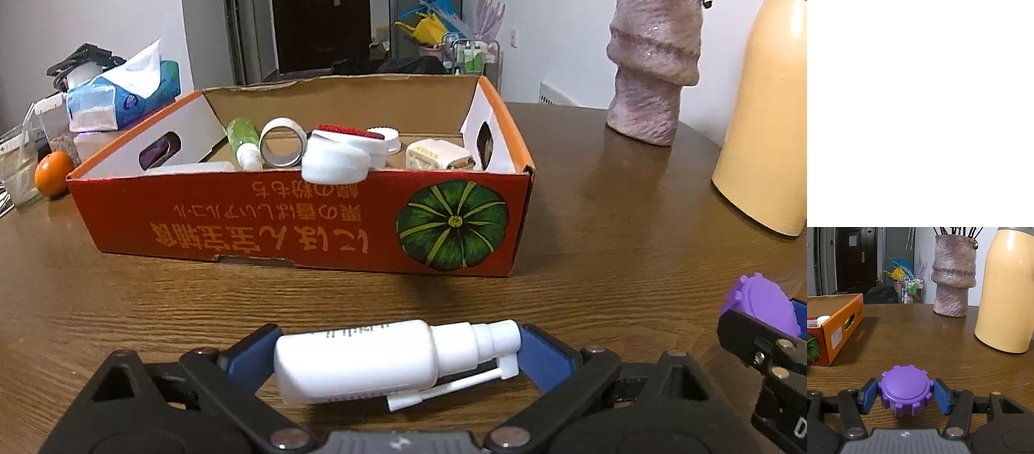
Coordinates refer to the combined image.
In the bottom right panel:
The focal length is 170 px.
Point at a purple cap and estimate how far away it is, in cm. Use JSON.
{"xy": [905, 388], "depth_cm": 13.3}
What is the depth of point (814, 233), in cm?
265.7
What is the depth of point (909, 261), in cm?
274.8
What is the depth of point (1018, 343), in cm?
29.2
